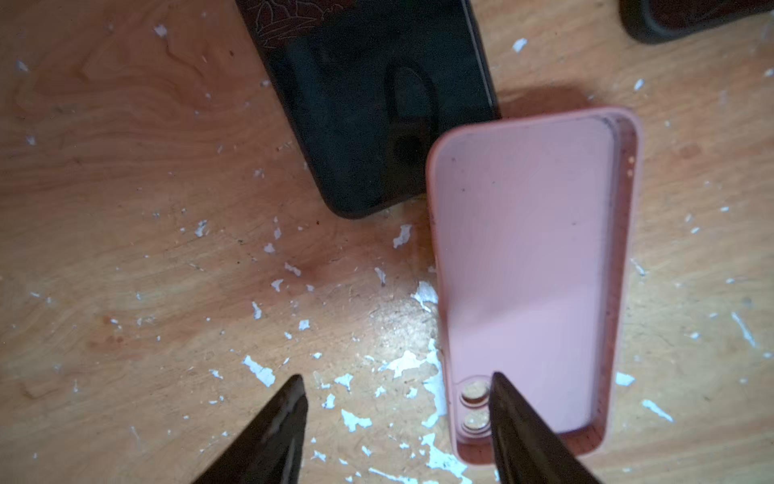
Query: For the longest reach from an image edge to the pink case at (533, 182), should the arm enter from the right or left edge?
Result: Left.
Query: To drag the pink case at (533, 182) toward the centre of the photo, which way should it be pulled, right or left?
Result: Left.
